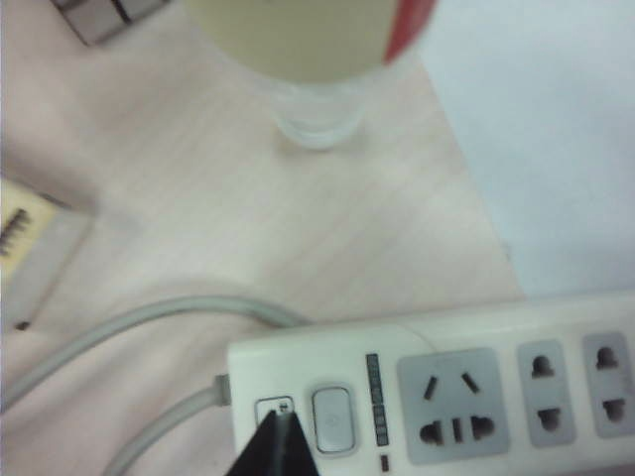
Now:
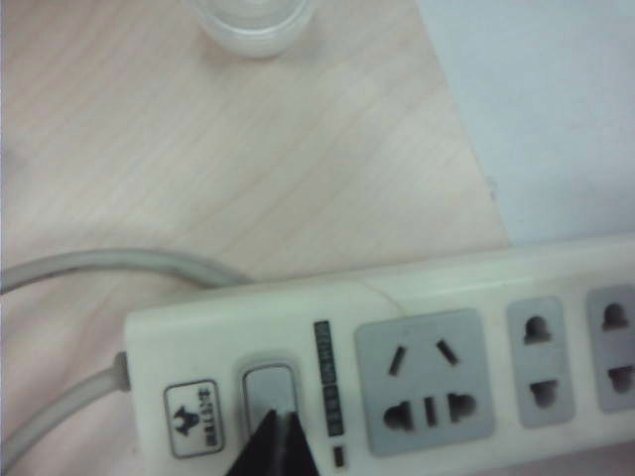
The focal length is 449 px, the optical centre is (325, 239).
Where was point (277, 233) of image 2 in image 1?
[331, 285]
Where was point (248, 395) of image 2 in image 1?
[315, 410]
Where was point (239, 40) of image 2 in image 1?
[307, 139]
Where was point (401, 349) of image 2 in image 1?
[433, 379]
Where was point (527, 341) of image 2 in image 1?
[534, 376]
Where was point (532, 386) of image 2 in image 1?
[539, 412]
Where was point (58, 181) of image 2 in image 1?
[166, 243]
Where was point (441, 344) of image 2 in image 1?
[465, 376]
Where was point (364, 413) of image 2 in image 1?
[405, 428]
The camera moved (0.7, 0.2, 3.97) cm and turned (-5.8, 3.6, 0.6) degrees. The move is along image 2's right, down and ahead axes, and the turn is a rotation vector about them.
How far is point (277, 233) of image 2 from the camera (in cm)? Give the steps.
Match in image 1: (331, 285)
Lens distortion: small
Corrected for the turn = (331, 285) rotated by (5.8, -3.6, -0.6) degrees = (303, 239)
Disparity in x = 303 − 277 = 26 px
Pixels from centre = 303 − 325 = -22 px
Depth = (focal length × move right − pixels from centre × move ahead) / disparity = (449 × 0.7 − (-22) × 3.97) / 26 = (314.3 − (-87.34)) / 26 = 401.64 / 26 = 15.4 cm
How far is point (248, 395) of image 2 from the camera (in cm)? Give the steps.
Match in image 1: (315, 410)
Lens distortion: small
Corrected for the turn = (315, 410) rotated by (5.8, -3.6, -0.6) degrees = (289, 360)
Disparity in x = 289 − 248 = 41 px
Pixels from centre = 289 − 325 = -36 px
Depth = (focal length × move right − pixels from centre × move ahead) / disparity = (449 × 0.7 − (-36) × 3.97) / 41 = (314.3 − (-142.92)) / 41 = 457.22 / 41 = 11.2 cm
